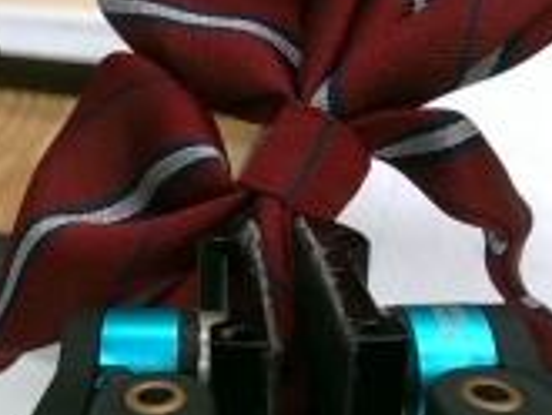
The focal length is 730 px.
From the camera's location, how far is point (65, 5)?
40.3 cm

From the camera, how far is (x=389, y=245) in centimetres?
25.1

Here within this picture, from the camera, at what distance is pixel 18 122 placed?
306mm

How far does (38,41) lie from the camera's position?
368 mm

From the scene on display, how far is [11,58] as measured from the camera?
1.020ft

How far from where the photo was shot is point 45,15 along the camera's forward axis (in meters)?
0.390

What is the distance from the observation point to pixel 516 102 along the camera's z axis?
29.9cm
